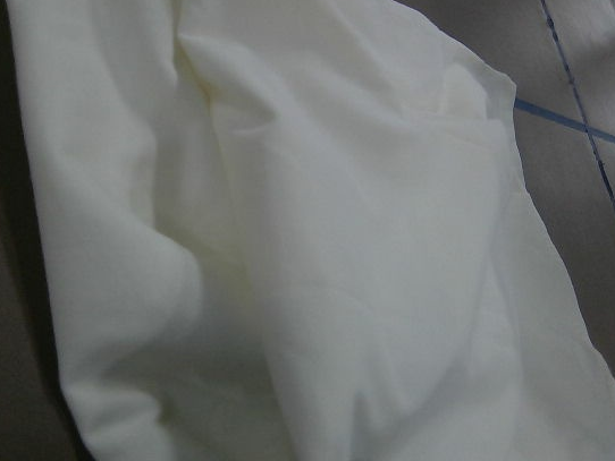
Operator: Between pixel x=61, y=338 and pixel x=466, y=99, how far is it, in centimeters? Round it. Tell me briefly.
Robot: The distance from pixel x=466, y=99 to pixel x=61, y=338 is 28 centimeters.
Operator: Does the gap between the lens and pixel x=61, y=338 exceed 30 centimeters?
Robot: No
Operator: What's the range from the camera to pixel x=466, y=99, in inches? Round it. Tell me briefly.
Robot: From the lens, pixel x=466, y=99 is about 13 inches away.
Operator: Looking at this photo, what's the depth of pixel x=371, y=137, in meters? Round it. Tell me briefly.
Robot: Pixel x=371, y=137 appears at a camera distance of 0.22 meters.
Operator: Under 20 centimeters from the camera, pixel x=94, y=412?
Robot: Yes
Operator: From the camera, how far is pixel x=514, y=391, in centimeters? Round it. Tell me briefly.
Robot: From the lens, pixel x=514, y=391 is about 26 centimeters away.
